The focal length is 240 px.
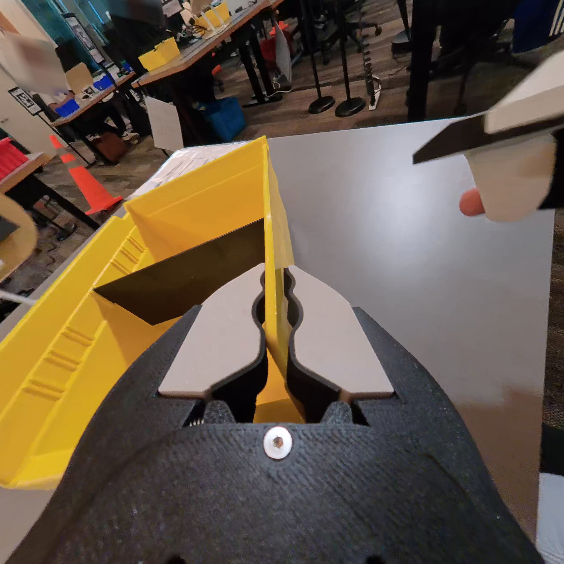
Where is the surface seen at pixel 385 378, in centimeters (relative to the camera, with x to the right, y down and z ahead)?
(2.9, 2.7, 6.7)

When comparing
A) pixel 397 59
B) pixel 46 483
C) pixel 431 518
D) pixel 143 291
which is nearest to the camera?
pixel 431 518

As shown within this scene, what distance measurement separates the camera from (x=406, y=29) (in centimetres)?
104.9

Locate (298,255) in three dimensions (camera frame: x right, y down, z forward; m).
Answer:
(0.021, -0.033, 0.294)

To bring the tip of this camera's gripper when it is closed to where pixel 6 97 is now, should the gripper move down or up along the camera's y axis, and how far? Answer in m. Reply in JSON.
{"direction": "up", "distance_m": 3.732}

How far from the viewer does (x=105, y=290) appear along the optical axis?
0.769 ft

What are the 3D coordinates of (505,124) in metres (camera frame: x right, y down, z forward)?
(0.068, -0.048, 0.072)

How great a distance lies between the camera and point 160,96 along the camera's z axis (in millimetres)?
2105

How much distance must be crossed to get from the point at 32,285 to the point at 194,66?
7.935 ft

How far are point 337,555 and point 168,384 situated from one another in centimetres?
5.1

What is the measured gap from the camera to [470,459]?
51 mm

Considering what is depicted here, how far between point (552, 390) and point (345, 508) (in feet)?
3.323

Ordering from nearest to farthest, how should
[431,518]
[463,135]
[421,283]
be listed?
[431,518]
[463,135]
[421,283]

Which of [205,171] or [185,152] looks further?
[185,152]

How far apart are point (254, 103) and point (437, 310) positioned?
3402 mm

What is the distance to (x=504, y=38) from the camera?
5.191 ft

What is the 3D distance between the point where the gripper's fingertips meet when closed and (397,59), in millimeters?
3040

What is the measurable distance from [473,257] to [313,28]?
407.0 centimetres

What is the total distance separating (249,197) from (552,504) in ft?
1.425

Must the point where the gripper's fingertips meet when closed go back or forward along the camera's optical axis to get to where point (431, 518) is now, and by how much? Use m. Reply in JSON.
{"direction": "back", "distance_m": 0.104}

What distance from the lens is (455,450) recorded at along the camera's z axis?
0.171 feet

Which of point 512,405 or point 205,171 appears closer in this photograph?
point 512,405

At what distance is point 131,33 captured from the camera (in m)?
1.936

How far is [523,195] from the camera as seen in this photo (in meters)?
0.131

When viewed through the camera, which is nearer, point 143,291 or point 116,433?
point 116,433

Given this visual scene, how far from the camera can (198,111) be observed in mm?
2264

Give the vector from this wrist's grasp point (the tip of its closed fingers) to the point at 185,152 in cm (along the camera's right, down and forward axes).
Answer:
(-25.7, -33.7, 49.0)
